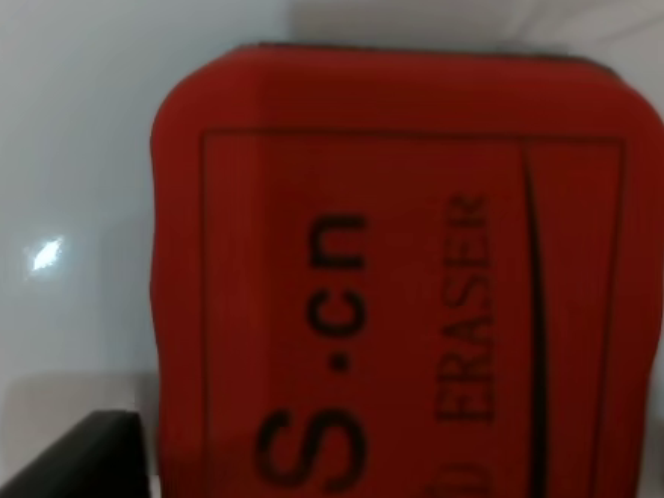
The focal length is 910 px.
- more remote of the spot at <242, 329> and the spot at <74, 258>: the spot at <74, 258>
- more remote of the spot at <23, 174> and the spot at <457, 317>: the spot at <23, 174>
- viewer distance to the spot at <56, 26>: 112 mm
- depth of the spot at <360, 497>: 101 mm
